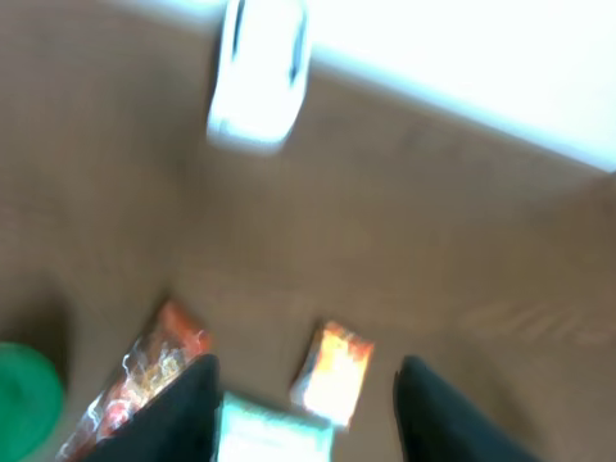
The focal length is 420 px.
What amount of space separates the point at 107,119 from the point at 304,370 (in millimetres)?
294

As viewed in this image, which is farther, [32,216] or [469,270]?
[469,270]

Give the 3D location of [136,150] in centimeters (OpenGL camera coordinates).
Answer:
(-15.8, 7.4, -38.2)

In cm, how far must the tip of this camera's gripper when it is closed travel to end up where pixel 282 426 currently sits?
30.0

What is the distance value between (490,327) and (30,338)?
0.478 metres

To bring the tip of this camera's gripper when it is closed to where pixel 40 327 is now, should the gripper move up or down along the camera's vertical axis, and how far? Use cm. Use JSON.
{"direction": "down", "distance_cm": 3.8}

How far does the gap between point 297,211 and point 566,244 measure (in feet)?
1.511

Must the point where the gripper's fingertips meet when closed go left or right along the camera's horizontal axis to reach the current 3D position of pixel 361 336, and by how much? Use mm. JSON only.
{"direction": "right", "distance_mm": 56}

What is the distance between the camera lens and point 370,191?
49.4 centimetres

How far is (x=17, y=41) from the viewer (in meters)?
0.365

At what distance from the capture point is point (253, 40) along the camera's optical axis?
396 mm

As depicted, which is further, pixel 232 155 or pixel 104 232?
pixel 232 155

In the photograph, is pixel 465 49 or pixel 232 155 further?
pixel 465 49

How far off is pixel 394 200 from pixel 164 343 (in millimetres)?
306

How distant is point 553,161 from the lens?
70.1 centimetres

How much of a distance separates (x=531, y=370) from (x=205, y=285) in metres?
0.419

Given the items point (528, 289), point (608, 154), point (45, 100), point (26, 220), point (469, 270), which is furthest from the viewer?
point (608, 154)

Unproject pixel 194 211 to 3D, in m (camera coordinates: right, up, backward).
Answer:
(-0.106, 0.019, -0.388)

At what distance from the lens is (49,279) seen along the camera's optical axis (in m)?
0.318

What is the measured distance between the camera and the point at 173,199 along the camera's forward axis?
15.08 inches

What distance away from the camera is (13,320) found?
0.980 ft

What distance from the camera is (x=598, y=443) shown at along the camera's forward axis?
0.533 metres

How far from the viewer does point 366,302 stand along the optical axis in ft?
1.448

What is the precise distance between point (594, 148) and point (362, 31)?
504 mm

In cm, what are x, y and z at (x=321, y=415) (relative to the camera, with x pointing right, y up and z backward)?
(1.2, -16.8, -38.0)

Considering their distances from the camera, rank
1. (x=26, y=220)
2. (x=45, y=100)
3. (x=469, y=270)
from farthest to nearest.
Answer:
(x=469, y=270) > (x=45, y=100) > (x=26, y=220)

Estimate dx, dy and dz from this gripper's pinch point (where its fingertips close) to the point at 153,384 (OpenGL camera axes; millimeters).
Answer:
(-120, -87, -231)
